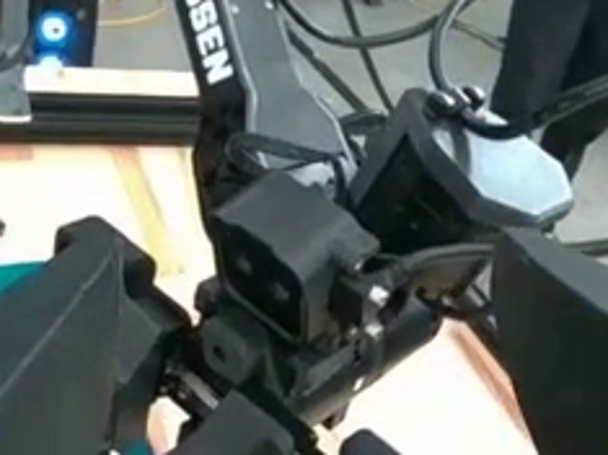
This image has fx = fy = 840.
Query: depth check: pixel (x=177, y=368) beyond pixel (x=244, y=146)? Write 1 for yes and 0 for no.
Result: 0
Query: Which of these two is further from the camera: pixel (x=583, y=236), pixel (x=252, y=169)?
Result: Pixel (x=583, y=236)
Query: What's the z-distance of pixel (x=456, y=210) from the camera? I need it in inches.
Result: 12.3in
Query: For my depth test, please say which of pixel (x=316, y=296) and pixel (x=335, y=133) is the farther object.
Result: Pixel (x=335, y=133)
